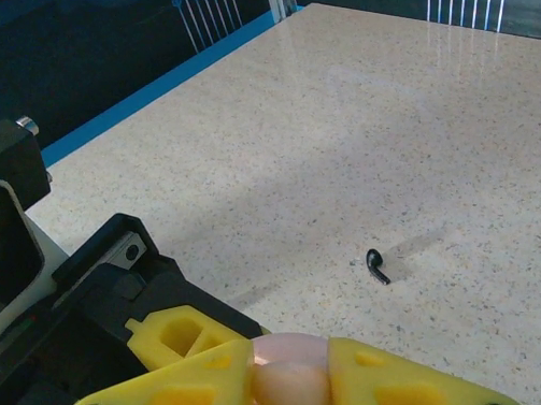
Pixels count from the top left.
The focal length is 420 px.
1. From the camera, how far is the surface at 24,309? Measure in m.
0.135 m
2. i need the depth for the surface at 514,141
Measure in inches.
16.6 in
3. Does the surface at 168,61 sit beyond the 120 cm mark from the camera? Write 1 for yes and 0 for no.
0
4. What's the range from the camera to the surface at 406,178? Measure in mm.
424 mm
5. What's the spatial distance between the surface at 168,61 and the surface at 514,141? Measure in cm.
58.6 cm
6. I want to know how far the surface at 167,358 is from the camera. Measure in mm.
117 mm
